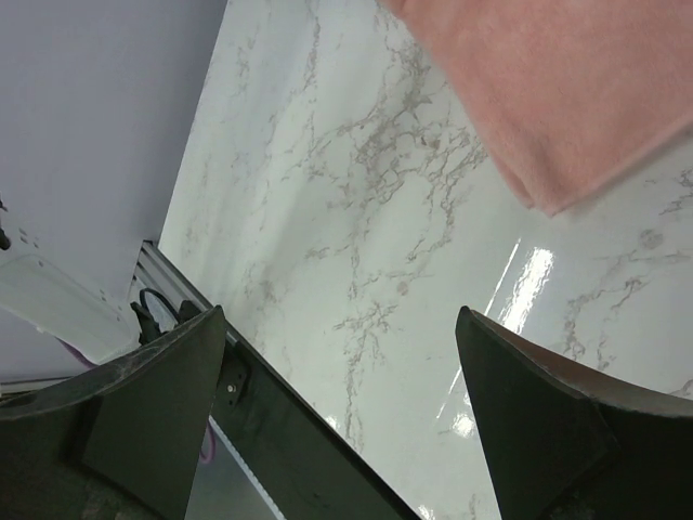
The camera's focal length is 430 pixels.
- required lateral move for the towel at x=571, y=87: right
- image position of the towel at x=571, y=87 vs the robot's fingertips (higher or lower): higher
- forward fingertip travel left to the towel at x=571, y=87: 22 cm
